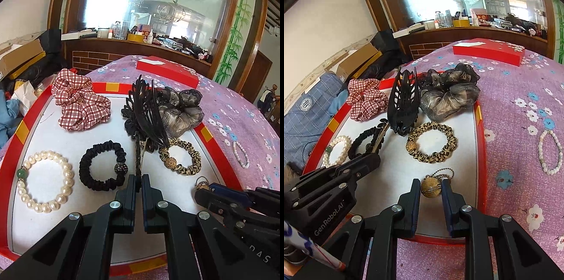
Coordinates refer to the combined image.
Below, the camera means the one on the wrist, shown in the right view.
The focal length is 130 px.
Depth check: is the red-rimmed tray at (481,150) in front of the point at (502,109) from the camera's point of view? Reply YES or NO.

YES

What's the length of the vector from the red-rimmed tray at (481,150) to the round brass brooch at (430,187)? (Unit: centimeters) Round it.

6 cm

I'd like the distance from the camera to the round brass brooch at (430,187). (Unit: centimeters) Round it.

12 cm

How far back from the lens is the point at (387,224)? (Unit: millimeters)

60 mm

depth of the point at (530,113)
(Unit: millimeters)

159 mm

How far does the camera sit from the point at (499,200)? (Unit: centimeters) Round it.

10 cm

